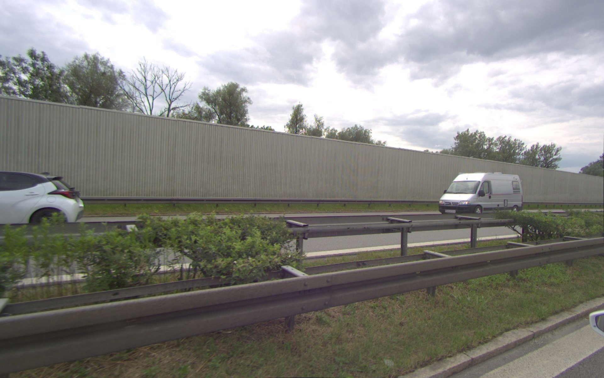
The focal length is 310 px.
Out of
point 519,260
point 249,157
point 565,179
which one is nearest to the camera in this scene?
point 519,260

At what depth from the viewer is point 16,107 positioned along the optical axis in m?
12.6

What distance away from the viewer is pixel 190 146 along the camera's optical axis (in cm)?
1611

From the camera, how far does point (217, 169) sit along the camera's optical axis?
1684cm

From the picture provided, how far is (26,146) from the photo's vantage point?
1282 centimetres

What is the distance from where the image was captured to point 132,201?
8.29m

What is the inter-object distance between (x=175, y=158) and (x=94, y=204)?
26.8ft

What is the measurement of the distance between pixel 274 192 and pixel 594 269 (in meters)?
14.8

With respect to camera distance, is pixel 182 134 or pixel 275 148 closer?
pixel 182 134

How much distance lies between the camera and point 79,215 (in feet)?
25.4

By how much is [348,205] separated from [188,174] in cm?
951

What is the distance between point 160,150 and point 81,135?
3.22 meters

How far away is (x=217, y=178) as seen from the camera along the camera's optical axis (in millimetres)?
16872

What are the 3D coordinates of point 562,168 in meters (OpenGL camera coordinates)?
(33.56, 2.80, -40.32)

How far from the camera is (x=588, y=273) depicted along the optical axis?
5.48 meters

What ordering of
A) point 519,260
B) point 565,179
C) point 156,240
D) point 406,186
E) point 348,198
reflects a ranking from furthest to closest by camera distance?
point 565,179 → point 406,186 → point 348,198 → point 519,260 → point 156,240

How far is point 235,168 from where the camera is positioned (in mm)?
17358

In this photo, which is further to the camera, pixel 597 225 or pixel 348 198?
pixel 348 198

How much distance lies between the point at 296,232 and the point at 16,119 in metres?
15.2

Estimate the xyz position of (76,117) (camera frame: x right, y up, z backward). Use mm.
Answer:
(-10043, 3112, -13646)

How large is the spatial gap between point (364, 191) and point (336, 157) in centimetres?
342

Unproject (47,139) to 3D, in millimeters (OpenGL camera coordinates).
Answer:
(-10906, 2096, -13138)

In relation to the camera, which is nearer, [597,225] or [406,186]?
[597,225]
